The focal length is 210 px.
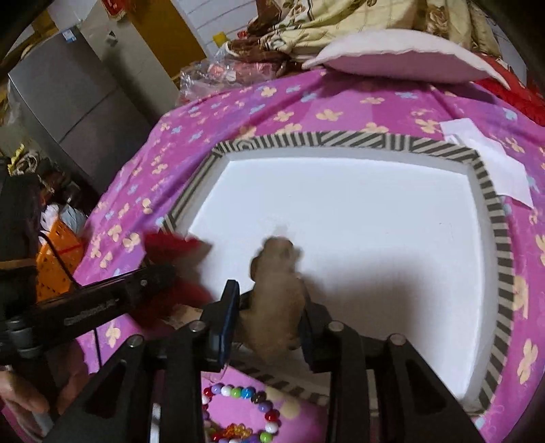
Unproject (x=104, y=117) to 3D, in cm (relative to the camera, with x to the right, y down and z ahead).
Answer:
(-94.1, -68.5, 82.5)

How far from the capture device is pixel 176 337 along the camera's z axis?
2.69 inches

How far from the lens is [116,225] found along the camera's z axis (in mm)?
332

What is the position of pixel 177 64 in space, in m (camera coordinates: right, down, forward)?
(-0.519, -1.032, 0.885)

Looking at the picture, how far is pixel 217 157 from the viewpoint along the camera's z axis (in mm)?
280

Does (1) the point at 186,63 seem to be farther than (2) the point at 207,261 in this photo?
Yes

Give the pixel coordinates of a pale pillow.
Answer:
(402,55)

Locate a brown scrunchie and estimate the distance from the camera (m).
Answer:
[278,290], 0.121 m

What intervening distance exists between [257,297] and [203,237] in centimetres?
13.7

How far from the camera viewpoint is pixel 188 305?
0.550 ft

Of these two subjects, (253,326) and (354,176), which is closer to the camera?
(253,326)

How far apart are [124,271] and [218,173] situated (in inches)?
8.34

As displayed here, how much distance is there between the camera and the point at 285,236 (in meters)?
0.19

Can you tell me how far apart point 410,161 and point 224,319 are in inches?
8.90

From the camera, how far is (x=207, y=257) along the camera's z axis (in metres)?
0.22

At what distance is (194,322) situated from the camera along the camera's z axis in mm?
78

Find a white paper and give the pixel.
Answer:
[487, 159]

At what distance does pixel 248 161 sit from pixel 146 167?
0.35m

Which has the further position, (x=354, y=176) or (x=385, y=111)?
(x=385, y=111)

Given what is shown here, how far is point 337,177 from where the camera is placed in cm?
20.5
